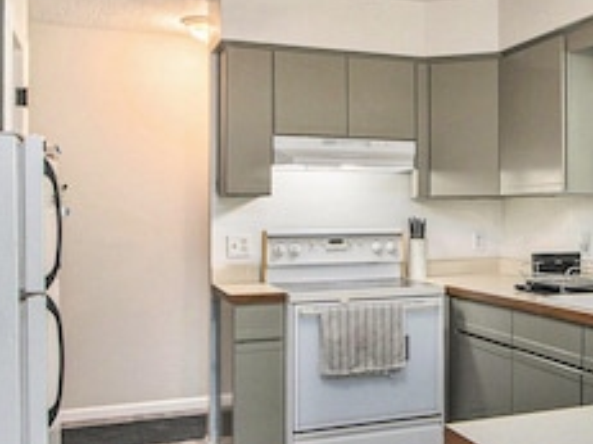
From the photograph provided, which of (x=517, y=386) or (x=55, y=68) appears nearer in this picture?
(x=517, y=386)

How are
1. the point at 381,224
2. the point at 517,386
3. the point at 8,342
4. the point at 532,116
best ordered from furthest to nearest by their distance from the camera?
the point at 381,224 → the point at 532,116 → the point at 517,386 → the point at 8,342

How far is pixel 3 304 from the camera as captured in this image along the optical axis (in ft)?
8.28

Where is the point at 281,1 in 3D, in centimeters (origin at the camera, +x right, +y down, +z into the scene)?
(-4, -108, 400)

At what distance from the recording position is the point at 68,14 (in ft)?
15.4

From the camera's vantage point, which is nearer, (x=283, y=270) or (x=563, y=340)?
(x=563, y=340)

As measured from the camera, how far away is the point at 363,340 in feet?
11.6

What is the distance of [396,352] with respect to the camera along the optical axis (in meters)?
3.56

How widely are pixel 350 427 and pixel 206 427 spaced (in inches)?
51.5

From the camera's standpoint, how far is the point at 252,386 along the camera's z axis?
11.8 feet

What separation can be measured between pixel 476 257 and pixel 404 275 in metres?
0.47

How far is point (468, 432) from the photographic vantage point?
47.5 inches

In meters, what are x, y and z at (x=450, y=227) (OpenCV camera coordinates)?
(0.87, 0.03, 4.34)

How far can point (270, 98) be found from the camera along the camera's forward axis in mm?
3979

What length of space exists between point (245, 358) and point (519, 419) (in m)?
2.43

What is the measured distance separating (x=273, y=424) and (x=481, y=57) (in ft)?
6.87

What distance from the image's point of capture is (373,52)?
409 cm

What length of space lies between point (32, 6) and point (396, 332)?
8.57 feet

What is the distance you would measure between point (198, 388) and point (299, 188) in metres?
1.60

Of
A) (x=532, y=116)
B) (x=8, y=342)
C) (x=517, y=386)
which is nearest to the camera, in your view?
(x=8, y=342)

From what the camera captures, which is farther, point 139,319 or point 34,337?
point 139,319

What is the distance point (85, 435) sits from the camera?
4702 millimetres

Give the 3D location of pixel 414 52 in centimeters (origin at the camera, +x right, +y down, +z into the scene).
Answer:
(64, -89, 413)
